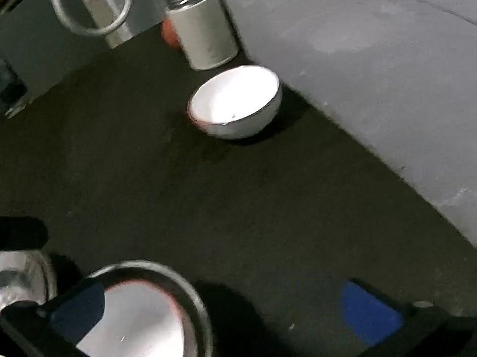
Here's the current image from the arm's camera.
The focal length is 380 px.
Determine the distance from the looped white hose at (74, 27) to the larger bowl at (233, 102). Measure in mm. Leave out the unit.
525
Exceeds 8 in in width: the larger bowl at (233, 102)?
No.
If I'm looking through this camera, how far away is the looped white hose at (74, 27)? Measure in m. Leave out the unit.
0.690
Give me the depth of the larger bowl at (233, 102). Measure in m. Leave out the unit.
0.366
